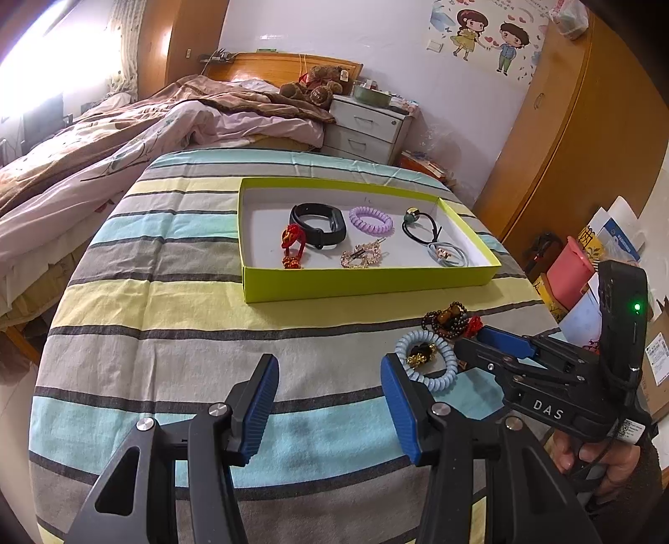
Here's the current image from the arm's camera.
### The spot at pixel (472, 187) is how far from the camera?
1453 mm.

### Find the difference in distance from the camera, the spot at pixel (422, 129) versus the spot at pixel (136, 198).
Roughly 1085 mm farther from the camera.

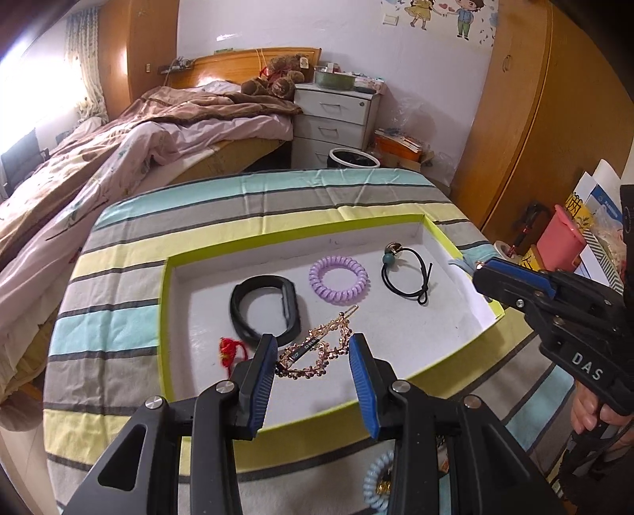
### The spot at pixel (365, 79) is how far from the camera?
1031 mm.

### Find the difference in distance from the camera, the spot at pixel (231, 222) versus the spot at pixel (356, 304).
Roughly 62 mm farther from the camera.

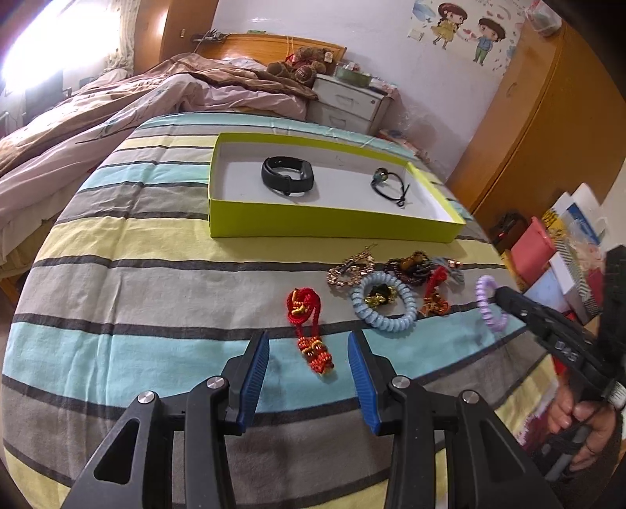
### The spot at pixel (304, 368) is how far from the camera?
130 mm.

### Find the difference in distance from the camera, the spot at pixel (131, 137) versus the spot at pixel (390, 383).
Roughly 178 mm farther from the camera.

